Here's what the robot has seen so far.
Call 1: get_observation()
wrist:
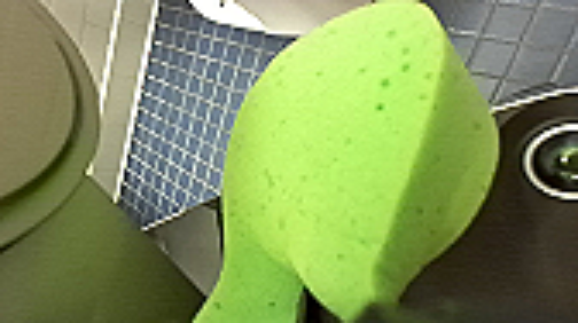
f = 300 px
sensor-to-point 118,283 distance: 14.2 cm
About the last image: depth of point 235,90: 74.2 cm
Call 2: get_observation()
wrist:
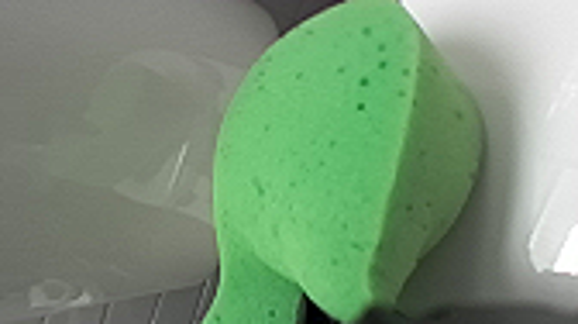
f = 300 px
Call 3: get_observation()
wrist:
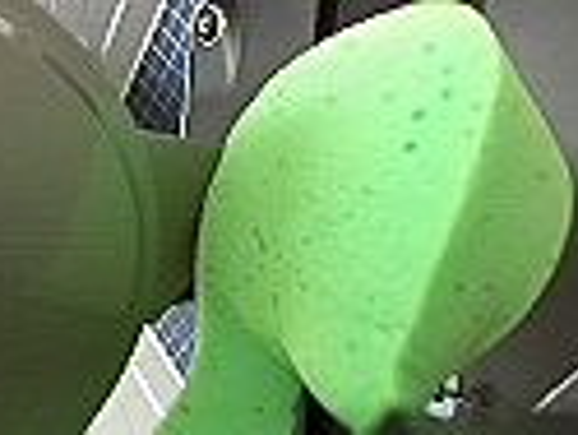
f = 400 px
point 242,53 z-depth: 57.2 cm
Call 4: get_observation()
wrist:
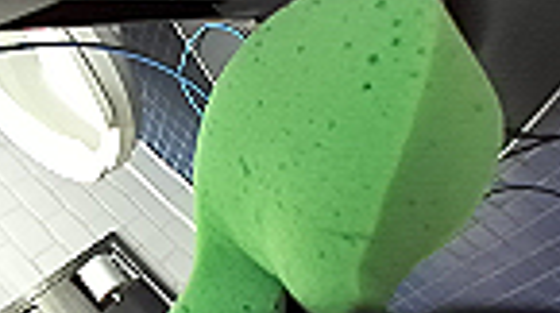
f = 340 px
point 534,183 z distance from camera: 63.7 cm
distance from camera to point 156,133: 109.8 cm
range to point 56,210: 95.7 cm
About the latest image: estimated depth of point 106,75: 52.3 cm
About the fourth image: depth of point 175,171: 116.1 cm
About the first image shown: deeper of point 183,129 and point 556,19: point 183,129
